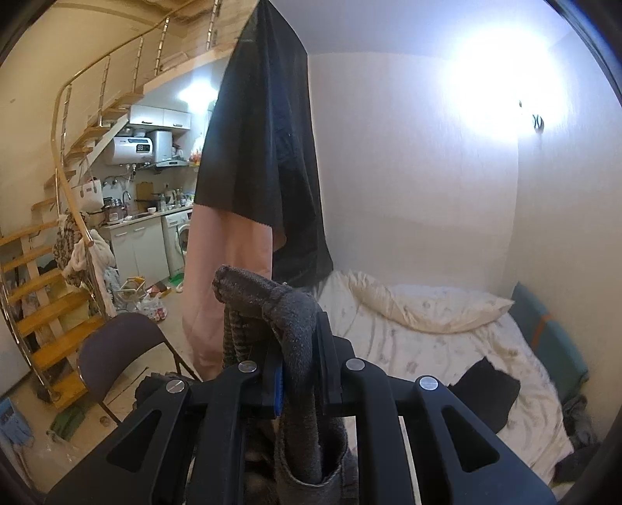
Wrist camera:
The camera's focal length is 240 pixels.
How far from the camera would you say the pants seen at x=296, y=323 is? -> I'd estimate 10.0 centimeters.
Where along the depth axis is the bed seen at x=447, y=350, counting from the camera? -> 92.2 centimeters.
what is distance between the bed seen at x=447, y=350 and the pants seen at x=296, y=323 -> That's roughly 115.0 centimeters.
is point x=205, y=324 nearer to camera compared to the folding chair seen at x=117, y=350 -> no
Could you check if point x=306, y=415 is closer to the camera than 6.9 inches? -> yes
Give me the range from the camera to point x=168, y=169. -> I'd estimate 272.9 centimeters.
